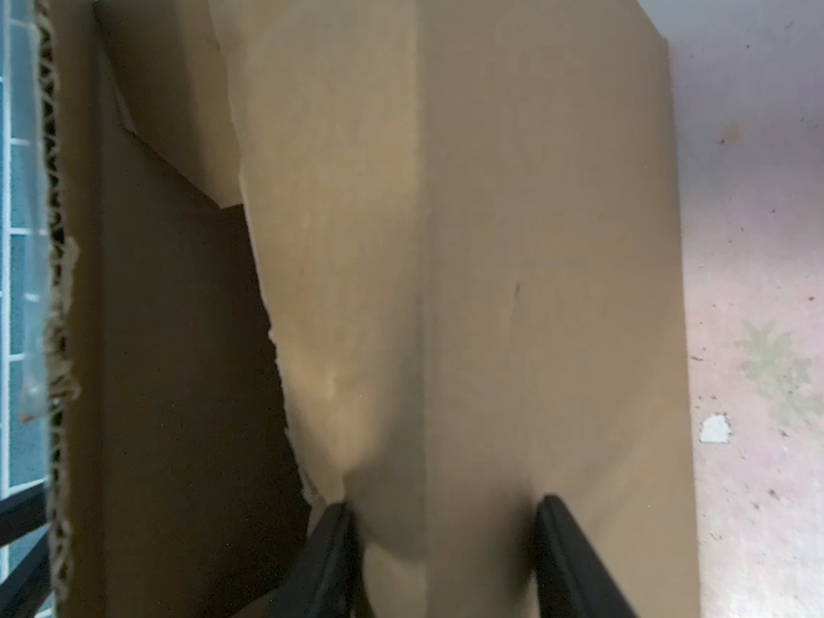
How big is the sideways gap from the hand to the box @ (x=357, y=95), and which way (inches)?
left by 0.4in

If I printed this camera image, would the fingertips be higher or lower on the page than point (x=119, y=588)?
higher

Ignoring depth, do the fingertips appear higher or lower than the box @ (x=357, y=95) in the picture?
lower

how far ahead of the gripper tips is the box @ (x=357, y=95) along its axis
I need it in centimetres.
about 1.5cm

